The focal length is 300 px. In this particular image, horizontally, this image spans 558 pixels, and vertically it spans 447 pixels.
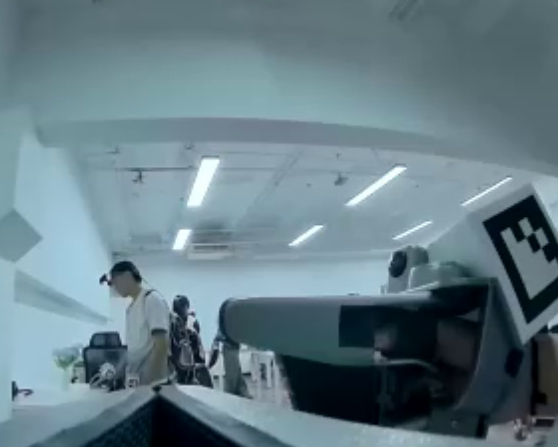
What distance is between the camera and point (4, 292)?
96.5 centimetres

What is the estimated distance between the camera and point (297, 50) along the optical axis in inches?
77.43

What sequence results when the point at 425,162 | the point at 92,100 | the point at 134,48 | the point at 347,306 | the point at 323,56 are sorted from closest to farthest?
the point at 347,306, the point at 92,100, the point at 134,48, the point at 323,56, the point at 425,162

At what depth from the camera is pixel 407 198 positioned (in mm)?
5271

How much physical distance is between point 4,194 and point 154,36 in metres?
1.31

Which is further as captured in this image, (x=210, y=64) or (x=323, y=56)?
(x=323, y=56)

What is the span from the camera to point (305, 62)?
1947mm

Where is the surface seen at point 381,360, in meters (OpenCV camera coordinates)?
(0.048, 0.058, 0.134)

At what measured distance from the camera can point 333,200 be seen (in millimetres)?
4928

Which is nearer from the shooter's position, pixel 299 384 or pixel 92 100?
pixel 299 384

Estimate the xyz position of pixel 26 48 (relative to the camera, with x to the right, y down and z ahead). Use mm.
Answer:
(-1377, -1119, 1229)

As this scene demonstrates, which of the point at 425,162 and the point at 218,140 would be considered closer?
the point at 218,140

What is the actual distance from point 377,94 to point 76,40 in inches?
77.39

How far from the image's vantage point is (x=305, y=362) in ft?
0.49

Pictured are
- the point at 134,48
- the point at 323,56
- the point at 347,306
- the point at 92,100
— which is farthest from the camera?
the point at 323,56

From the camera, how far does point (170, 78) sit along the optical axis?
4.950ft

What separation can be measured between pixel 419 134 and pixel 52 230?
2793mm

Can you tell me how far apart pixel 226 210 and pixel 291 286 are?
5.751 ft

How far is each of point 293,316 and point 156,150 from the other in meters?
3.36

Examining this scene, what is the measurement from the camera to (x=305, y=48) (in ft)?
6.58

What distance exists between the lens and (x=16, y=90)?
3.689 feet

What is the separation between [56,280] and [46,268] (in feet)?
0.85

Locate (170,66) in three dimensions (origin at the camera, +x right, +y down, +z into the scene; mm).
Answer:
(-549, -904, 1539)
